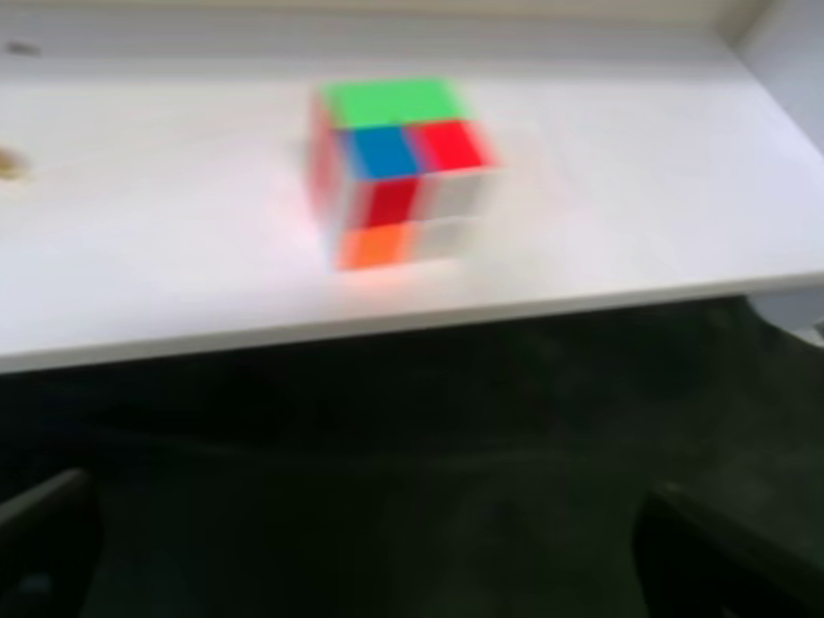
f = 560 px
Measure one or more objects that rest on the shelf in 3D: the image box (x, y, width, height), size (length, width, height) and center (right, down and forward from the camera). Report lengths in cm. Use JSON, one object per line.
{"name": "colorful puzzle cube", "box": [309, 79, 182, 191], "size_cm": [5.2, 5.1, 5.0], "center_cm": [-0.9, -4.8, 21.6]}

